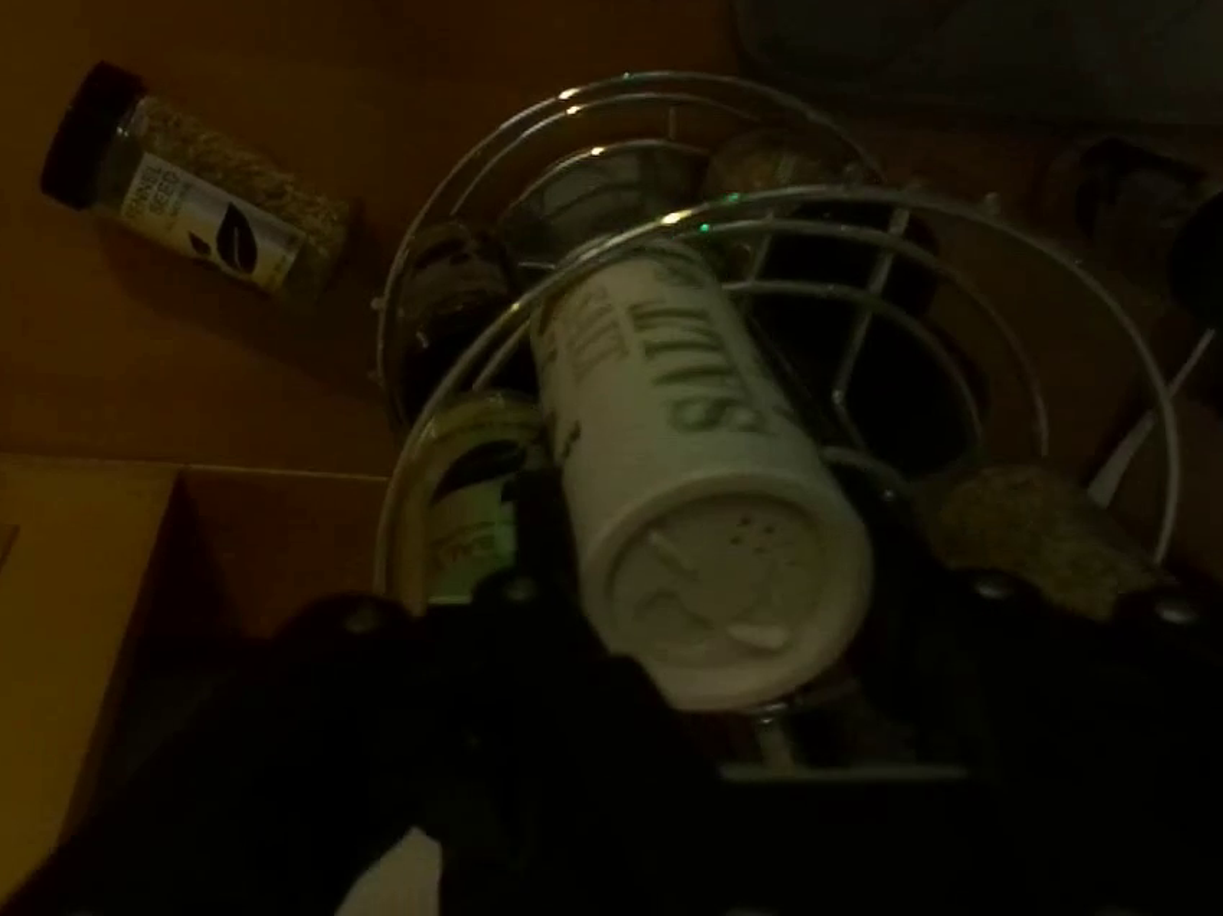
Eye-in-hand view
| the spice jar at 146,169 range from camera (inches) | 12.3 |
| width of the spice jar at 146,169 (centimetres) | 3.8 |
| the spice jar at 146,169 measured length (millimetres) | 87 |
